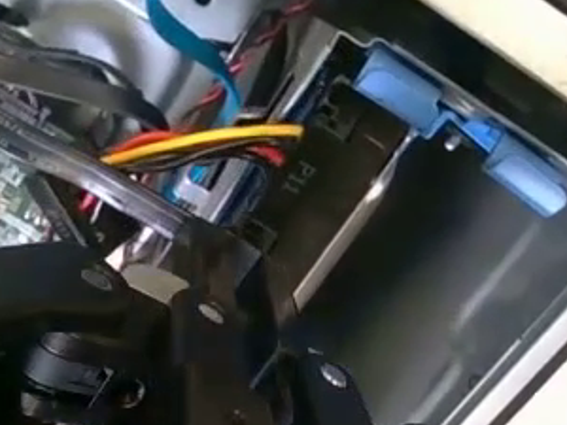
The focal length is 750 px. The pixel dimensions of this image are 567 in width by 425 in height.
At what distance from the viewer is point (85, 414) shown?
10.1 cm

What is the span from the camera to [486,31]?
0.14 m

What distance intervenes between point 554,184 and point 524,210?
1.95 inches

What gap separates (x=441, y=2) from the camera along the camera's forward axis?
13.4 cm

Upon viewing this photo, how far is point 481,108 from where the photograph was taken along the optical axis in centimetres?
15.1

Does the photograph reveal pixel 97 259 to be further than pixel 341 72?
No

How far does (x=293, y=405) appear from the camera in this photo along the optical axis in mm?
114

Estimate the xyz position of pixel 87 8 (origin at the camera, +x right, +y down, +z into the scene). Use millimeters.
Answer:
(-74, -77, 286)

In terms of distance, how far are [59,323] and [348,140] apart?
0.264ft

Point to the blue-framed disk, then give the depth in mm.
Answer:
(429,135), 149 mm

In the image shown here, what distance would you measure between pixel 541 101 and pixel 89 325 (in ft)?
0.32

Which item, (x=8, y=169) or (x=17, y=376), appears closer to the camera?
(x=17, y=376)

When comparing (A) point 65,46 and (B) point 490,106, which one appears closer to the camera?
(B) point 490,106

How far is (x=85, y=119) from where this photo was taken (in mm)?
291

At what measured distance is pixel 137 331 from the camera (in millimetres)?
107

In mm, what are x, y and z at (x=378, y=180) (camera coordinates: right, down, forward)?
(20, -6, 161)

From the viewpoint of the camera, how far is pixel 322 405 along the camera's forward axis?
109 mm

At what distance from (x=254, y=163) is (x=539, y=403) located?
25.6 cm
